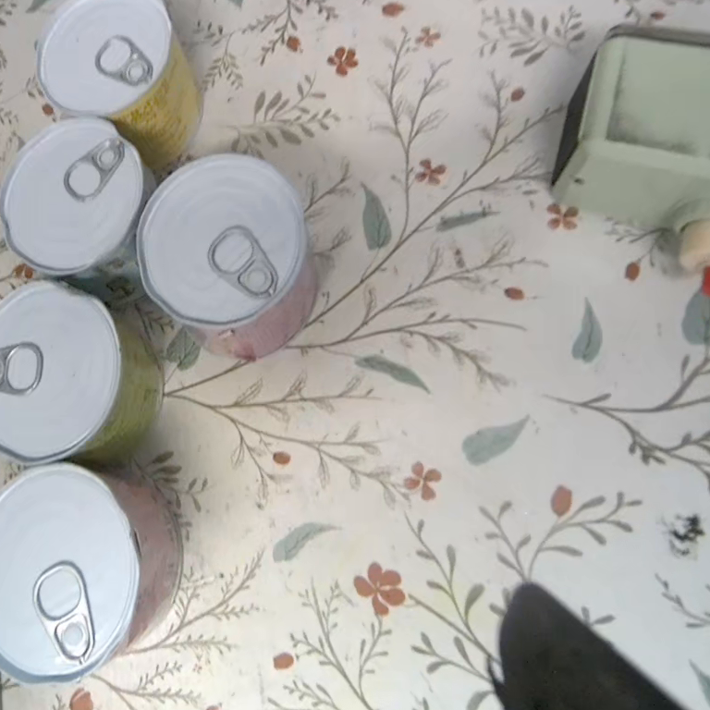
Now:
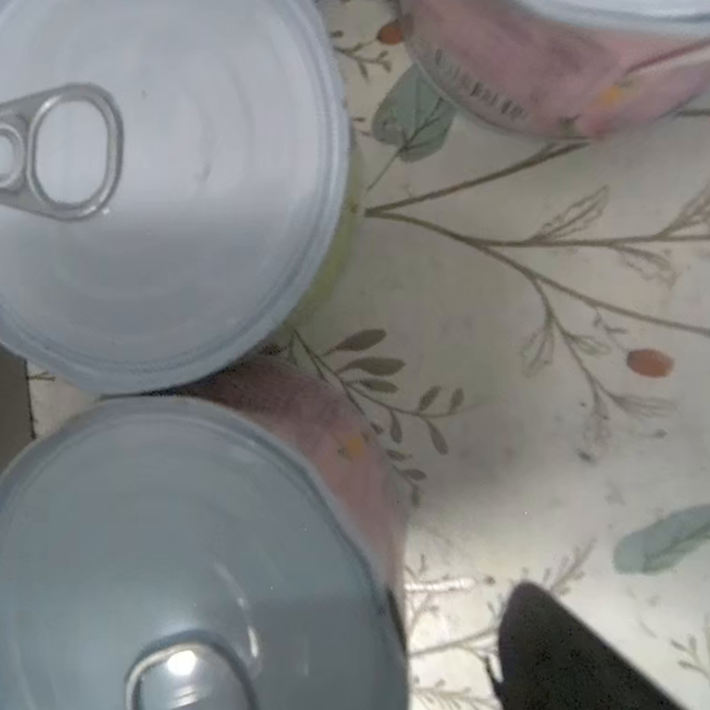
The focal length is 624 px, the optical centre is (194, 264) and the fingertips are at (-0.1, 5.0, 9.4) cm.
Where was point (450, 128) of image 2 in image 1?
[199, 355]
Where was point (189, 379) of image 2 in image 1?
[62, 456]
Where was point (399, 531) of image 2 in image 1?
[174, 548]
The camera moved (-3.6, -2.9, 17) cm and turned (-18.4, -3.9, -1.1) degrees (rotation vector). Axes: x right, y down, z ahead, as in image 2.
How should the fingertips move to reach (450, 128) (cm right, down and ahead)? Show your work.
Same point in image 1: (199, 355)
Lens distortion: small
Without the rotation = (199, 355) rotated by (18.4, 3.9, 1.1) degrees = (242, 153)
Parallax in x = 242 − 450 = -208 px
Pixels from centre = 242 − 194 = 48 px
Depth = (focal length × move right − pixels from centre × move ahead) ÷ parallax = (624 × (-3.6) − 48 × 17) ÷ (-208) = (-2246.4 − 816) ÷ (-208) = -3062.4 ÷ (-208) = 14.7 cm
Right of the camera ≈ 6.1 cm
Down from the camera ≈ -3.0 cm
From the fingertips = (right, down, depth) − fingertips = (6.1, -3.0, 14.7) − (-0.1, 5.0, 9.4) = (6.2, -8.0, 5.3) cm
Would the fingertips close on that exact spot? no
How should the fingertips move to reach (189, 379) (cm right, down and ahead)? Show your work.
Same point in image 1: (62, 456)
Lens distortion: small, but non-square pixels can throw off triangulation
Depth by eye ≈ 10.2 cm
Right of the camera = (x − centre x) × depth ÷ focal length = (189 − 194) × 10.2 ÷ 624 = -0.1 cm
Down from the camera = (y − centre y) × depth ÷ focal length = (379 − 264) × 10.2 ÷ 624 = 1.9 cm
From the fingertips = (right, down, depth) − fingertips = (-0.1, 1.9, 10.2) − (-0.1, 5.0, 9.4) = (0.0, -3.1, 0.8) cm
Would the fingertips close on that exact spot? no
